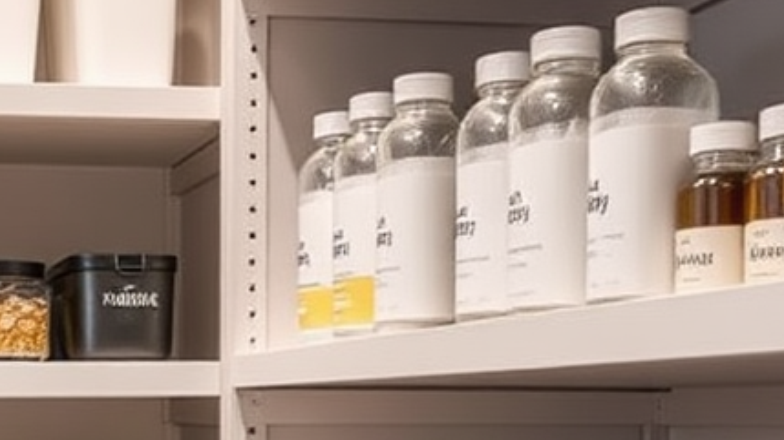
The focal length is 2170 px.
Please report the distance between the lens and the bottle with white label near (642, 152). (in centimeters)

Close to 119cm.

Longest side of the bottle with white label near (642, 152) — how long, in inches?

Estimated 6in.

